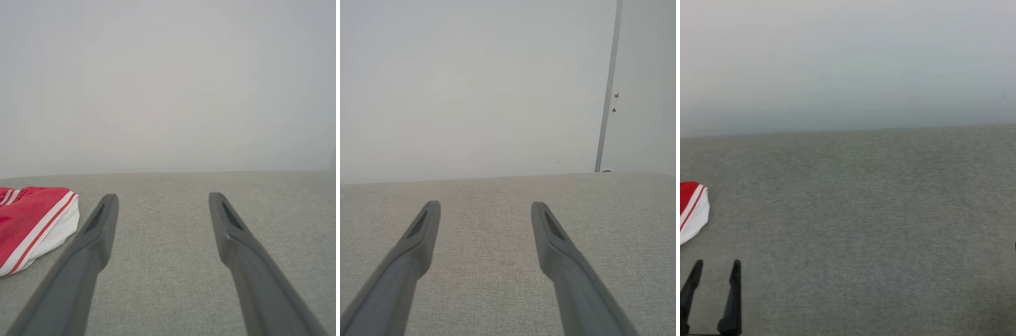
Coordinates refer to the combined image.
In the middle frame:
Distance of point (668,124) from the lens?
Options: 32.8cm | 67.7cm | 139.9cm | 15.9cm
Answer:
67.7cm
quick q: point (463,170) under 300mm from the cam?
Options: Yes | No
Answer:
No
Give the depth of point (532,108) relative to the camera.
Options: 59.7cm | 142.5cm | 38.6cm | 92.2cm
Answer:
59.7cm
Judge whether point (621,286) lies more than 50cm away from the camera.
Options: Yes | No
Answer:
No
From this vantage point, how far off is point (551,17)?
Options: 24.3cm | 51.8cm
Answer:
51.8cm
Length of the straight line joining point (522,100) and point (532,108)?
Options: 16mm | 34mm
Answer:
34mm
